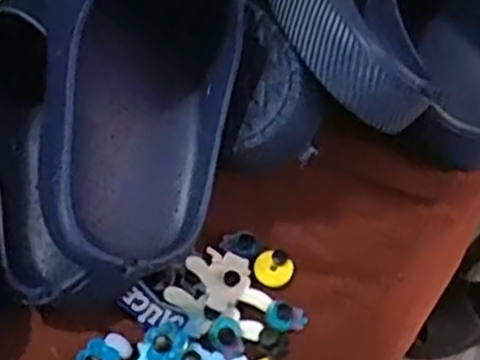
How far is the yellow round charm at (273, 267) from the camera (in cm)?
44.3
